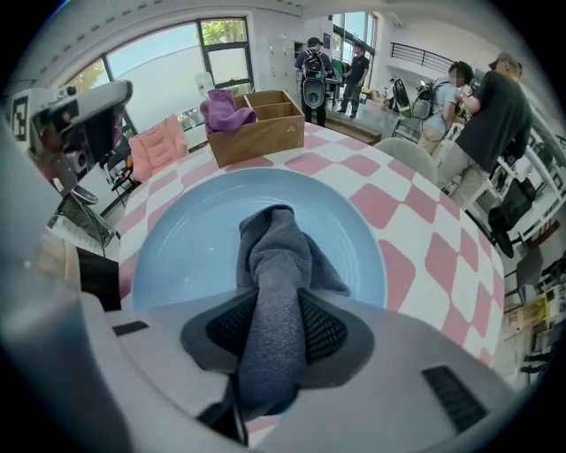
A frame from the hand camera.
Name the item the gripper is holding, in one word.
Cloth

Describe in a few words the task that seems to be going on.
Wiping a plate with a cloth

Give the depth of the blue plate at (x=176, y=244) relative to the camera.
Approximately 141 mm.

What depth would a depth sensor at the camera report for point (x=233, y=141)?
Approximately 220 mm.

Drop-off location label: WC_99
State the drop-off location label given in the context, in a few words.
The label is WC_99

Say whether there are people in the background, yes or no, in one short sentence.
Yes, there are people standing in the background.

